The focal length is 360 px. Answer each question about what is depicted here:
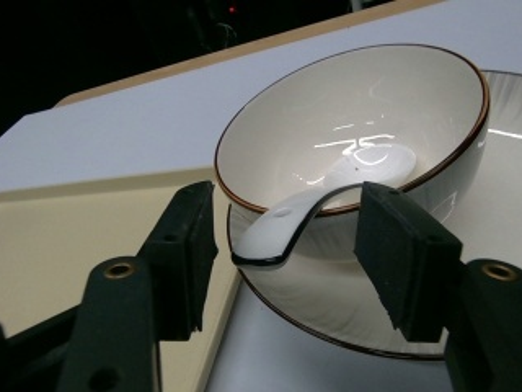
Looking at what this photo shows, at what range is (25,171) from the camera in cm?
44.1

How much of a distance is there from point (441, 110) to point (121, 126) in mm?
371

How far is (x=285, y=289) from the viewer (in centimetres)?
16.4

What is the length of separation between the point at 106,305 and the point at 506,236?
169 mm

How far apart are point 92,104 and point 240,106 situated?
298 millimetres

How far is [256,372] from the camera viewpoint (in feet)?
0.529

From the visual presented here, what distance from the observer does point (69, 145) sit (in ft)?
1.467

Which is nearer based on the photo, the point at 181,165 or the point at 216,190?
the point at 216,190

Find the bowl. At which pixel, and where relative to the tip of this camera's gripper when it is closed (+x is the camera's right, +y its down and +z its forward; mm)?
(368, 123), offset (50, -47, 76)

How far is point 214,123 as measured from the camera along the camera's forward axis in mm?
350

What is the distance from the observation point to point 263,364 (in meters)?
0.162

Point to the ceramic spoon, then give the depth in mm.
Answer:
(319, 206), 105 mm

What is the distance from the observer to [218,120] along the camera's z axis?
35.1 centimetres

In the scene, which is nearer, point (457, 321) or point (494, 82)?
point (457, 321)

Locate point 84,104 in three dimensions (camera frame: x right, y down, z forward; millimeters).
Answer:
(-271, -139, 535)

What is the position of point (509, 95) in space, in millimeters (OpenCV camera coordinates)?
(129, -52, 184)

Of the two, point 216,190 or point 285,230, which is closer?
point 285,230

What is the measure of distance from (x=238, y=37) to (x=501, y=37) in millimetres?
1588

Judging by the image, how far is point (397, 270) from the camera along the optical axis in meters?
0.080
